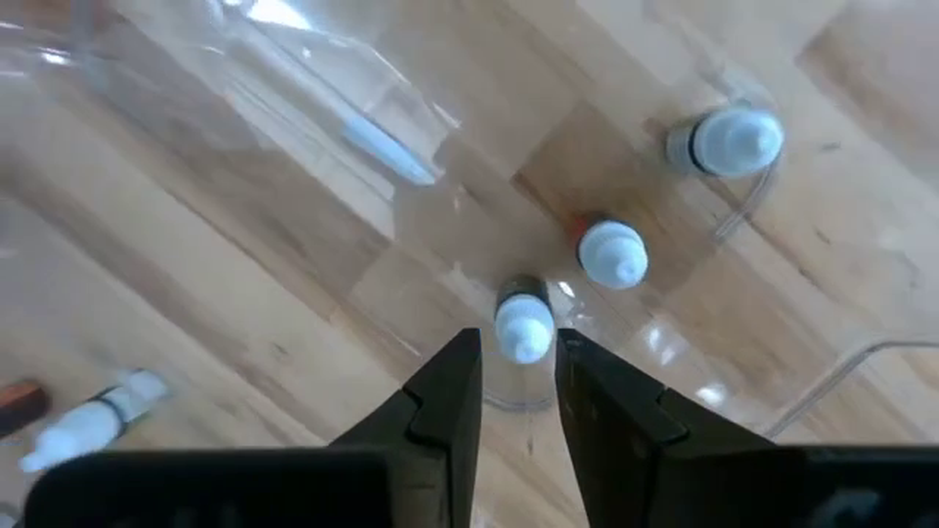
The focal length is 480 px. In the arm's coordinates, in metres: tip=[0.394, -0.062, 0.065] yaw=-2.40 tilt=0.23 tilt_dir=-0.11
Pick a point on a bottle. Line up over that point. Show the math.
Bottle: at (523, 323)
Where the gripper would land: (530, 300)
Offset right in the picture ≈ -0.002 m
Offset up in the picture ≈ -0.005 m
Picture right, in the arm's axes = (cos(yaw), sin(yaw)) = (cos(-2.40), sin(-2.40)) = (-0.737, -0.675)
Picture up, in the arm's axes = (-sin(yaw), cos(yaw)) = (0.675, -0.737)
Move = offset right * picture right + offset up * picture up = -0.002 * (-0.737, -0.675) + (-0.005) * (0.675, -0.737) = (-0.002, 0.005) m
New position = tip + move = (0.394, -0.062) + (-0.002, 0.005) = (0.392, -0.057) m
Length of the move = sqrt((-0.002)^2 + 0.005^2) = 0.005 m
Lined up before the move (within 0.02 m)? 0.005 < 0.02, so yes
